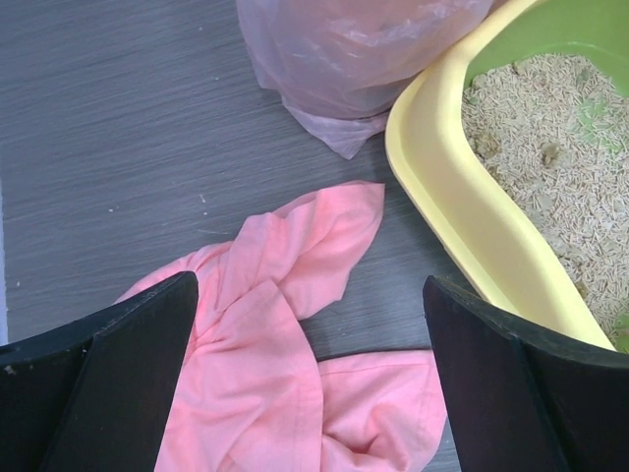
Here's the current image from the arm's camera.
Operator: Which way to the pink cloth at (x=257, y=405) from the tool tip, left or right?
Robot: left
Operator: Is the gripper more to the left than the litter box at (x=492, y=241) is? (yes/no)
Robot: yes
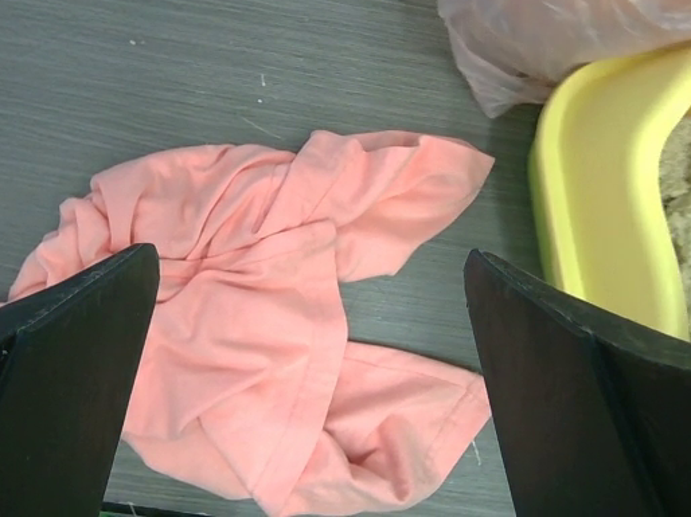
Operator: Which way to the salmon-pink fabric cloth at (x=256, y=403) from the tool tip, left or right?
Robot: left
